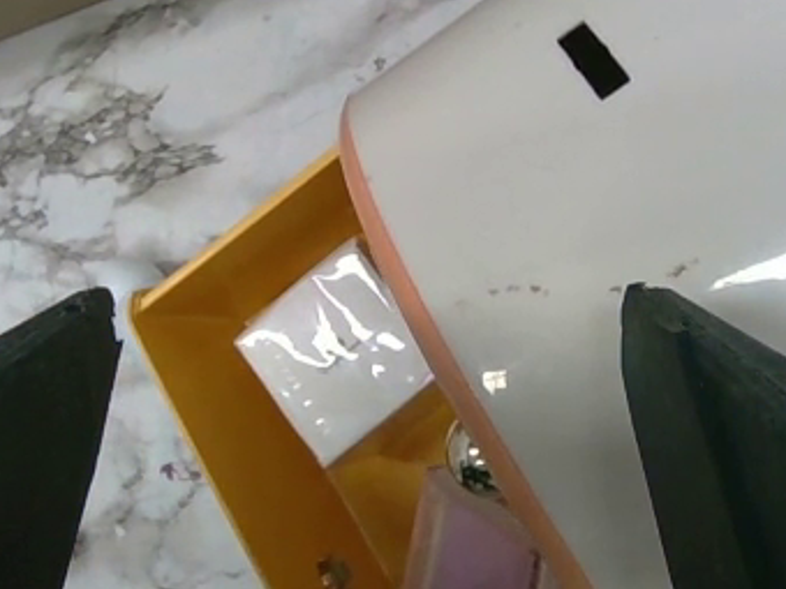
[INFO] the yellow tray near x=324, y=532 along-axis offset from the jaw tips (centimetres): 3.1
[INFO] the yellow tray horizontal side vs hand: left
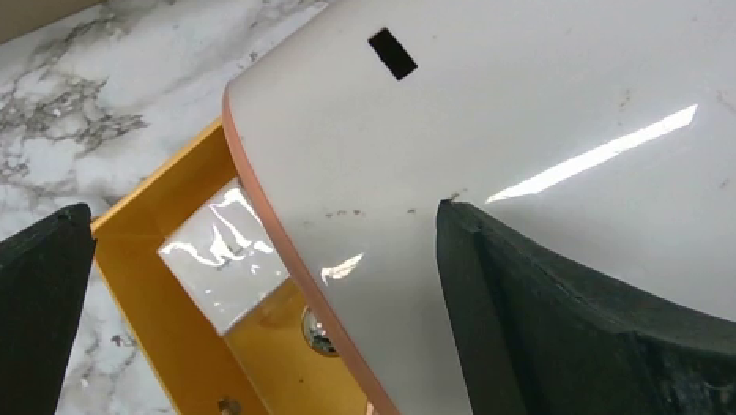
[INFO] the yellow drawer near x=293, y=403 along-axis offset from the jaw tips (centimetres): 2.3
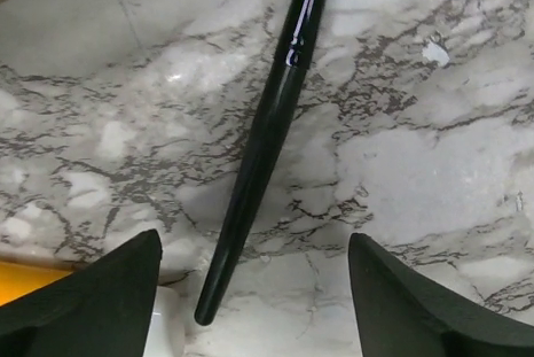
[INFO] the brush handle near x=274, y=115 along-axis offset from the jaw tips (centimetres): 2.9
